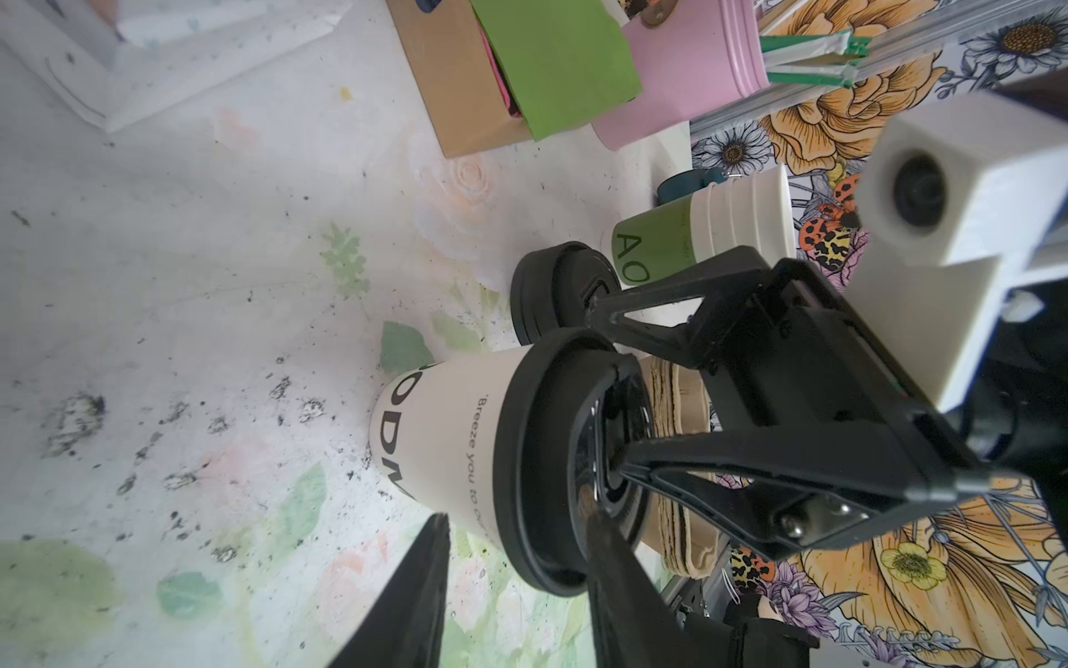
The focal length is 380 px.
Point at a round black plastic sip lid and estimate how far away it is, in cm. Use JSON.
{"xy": [565, 274], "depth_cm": 26.6}
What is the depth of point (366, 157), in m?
0.20
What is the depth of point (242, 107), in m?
0.16
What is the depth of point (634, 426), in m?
0.14
